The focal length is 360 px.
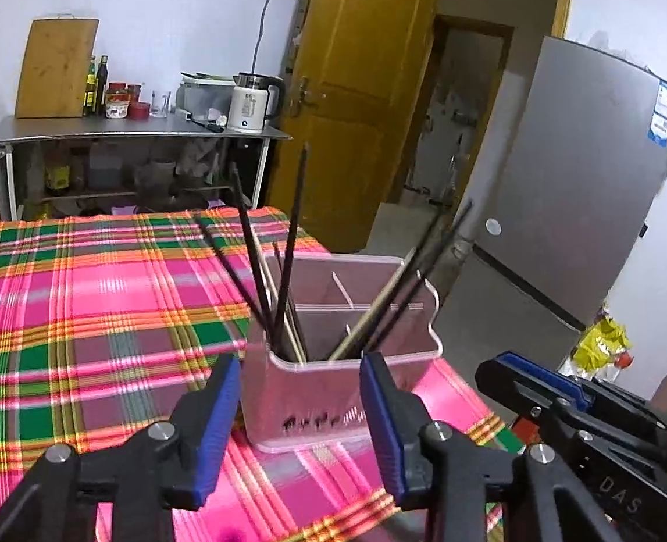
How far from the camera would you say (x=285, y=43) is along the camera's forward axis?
157.8 centimetres

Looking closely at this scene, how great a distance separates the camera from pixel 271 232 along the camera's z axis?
24.79 inches

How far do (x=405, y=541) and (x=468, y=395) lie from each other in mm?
200

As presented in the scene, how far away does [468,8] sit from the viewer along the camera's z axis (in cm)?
236.3

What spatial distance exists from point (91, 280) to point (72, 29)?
1.320 m

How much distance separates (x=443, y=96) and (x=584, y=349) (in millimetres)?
3114

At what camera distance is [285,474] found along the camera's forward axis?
0.258 m

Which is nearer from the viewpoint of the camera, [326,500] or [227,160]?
[326,500]

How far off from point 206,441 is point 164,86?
5.522 ft

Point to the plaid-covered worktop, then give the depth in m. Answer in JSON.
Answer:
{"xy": [13, 336], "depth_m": 0.257}

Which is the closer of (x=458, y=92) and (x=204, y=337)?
(x=204, y=337)

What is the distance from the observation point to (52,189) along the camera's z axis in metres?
1.115

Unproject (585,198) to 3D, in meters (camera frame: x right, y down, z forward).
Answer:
(0.724, -0.202, 0.823)

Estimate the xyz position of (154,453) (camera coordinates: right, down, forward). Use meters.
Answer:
(-0.039, 0.041, 0.065)

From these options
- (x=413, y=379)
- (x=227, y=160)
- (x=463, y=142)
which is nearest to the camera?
(x=413, y=379)

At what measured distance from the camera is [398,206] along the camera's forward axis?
3.495m

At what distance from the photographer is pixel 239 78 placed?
1192 millimetres

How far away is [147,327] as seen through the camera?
0.343 metres
